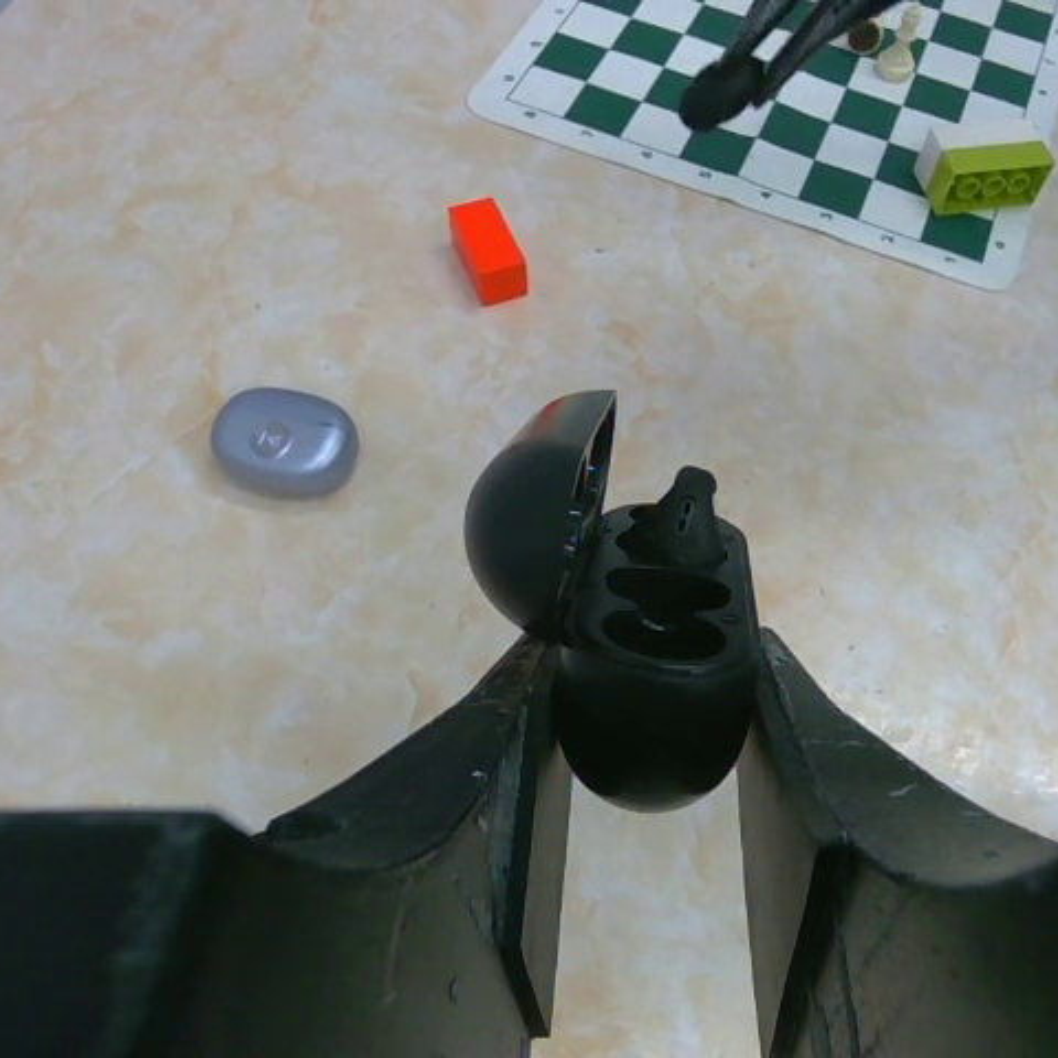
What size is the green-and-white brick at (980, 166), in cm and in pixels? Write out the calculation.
Actual size: about 7.5 cm
Edges: (915, 172), (1051, 161)
Size in the image = sqrt((1051 - 915)^2 + (172 - 161)^2) = 136 px
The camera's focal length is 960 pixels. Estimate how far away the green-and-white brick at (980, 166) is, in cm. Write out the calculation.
Depth = focal length * actual size / size in the image = 960 * 7.5 / 136 = 52.9 cm
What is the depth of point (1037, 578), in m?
0.45
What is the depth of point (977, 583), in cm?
44.1
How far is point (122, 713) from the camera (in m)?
0.38
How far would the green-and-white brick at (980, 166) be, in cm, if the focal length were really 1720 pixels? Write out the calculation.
Depth = focal length * actual size / size in the image = 1720 * 7.5 / 136 = 94.9 cm
